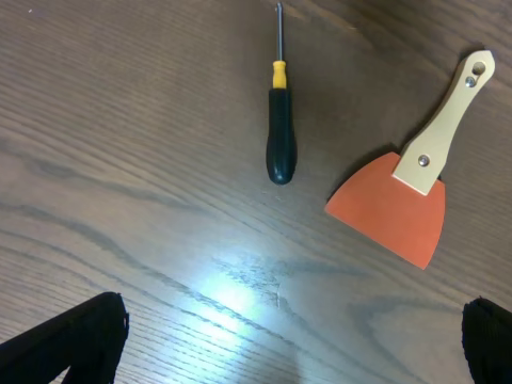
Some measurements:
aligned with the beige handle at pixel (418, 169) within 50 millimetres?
No.
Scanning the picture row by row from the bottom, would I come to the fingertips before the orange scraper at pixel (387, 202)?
Yes.
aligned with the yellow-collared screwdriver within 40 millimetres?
Yes.
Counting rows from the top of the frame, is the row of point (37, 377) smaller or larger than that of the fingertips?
Larger.
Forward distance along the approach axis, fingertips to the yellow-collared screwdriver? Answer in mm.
Around 191 millimetres.
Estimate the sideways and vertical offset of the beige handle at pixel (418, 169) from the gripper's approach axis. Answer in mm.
Right 99 millimetres, down 34 millimetres.
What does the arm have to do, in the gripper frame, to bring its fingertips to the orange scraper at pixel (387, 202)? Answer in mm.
Right 74 millimetres, down 59 millimetres, forward 180 millimetres.
